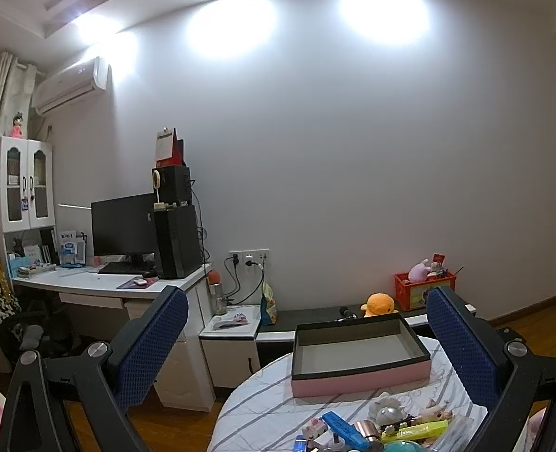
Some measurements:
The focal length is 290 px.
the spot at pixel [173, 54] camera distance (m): 1.6
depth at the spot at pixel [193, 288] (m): 1.4
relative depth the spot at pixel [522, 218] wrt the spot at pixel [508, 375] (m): 1.4
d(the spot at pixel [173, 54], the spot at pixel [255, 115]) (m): 0.8
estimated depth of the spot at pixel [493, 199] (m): 1.5
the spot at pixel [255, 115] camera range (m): 1.6
